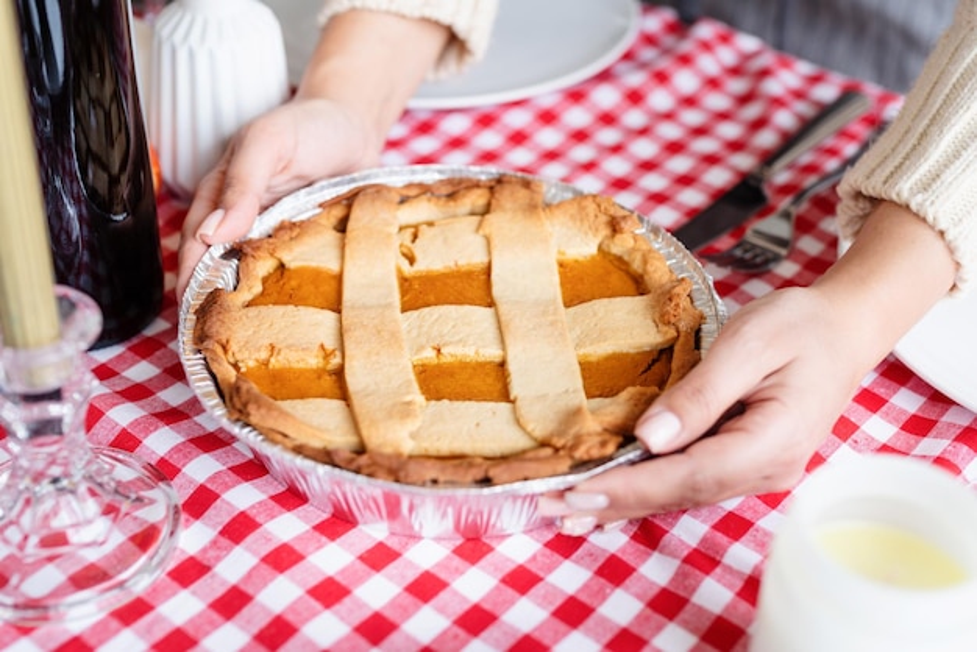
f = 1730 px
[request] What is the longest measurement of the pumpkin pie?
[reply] Looks like 21.7 cm.
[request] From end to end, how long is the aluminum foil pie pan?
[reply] Estimated 20.7 cm.
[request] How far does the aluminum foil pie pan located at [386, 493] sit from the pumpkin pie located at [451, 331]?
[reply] I get 10.6 cm.
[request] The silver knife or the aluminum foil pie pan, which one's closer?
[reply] The aluminum foil pie pan is in front.
